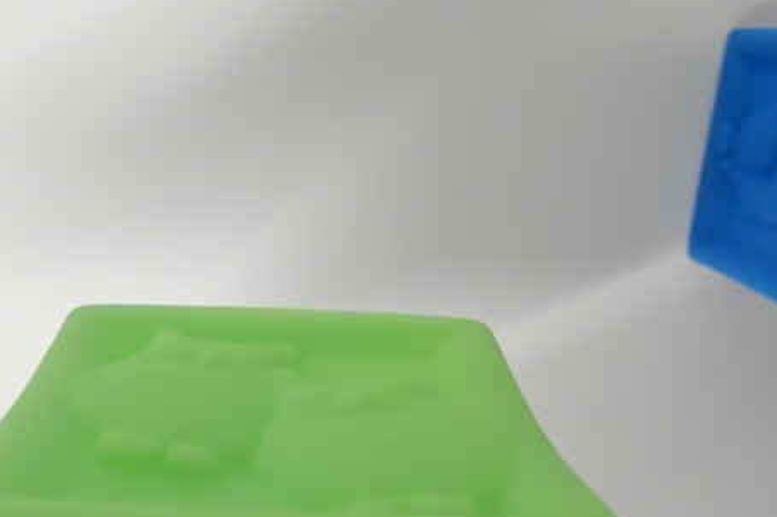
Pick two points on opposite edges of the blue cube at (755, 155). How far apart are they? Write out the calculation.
True span ≈ 5.9 cm
Edge pixels: (755, 28), (755, 291)
Span in pixels = 291 − 28 = 263 px
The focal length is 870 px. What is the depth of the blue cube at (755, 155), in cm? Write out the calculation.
Depth = focal length × true span ÷ span in pixels = 870 × 5.9 ÷ 263 = 19.5 cm
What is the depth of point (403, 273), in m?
0.213
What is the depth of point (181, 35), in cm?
19.7
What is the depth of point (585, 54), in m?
0.198
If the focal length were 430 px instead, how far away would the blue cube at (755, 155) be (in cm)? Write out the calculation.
Depth = focal length × true span ÷ span in pixels = 430 × 5.9 ÷ 263 = 9.6 cm
